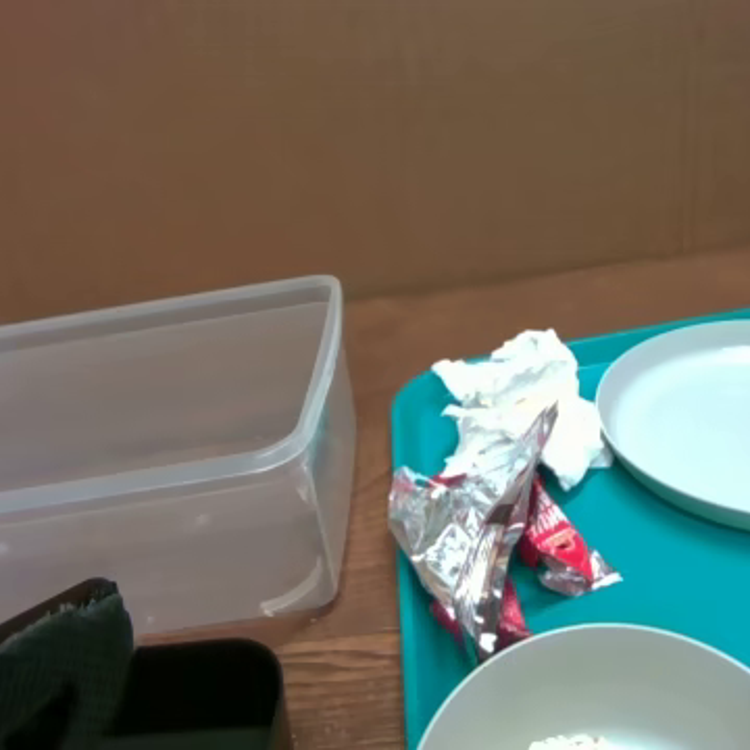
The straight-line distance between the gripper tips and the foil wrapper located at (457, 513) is 19.5 centimeters.
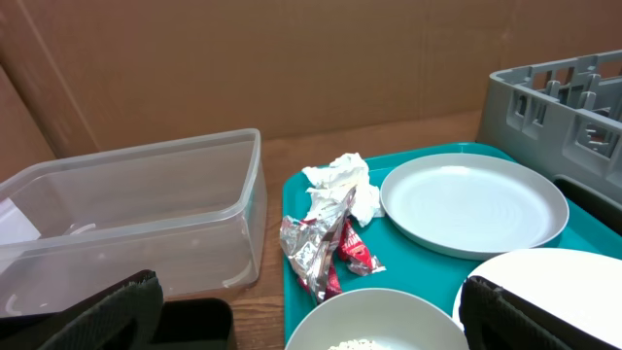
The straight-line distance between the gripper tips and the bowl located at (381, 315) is 15.7 centimeters.
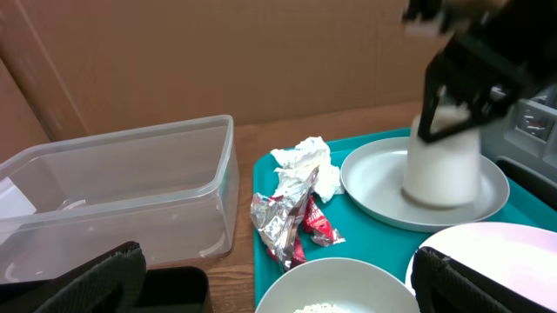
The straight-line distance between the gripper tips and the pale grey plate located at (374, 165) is 33.9 centimeters.
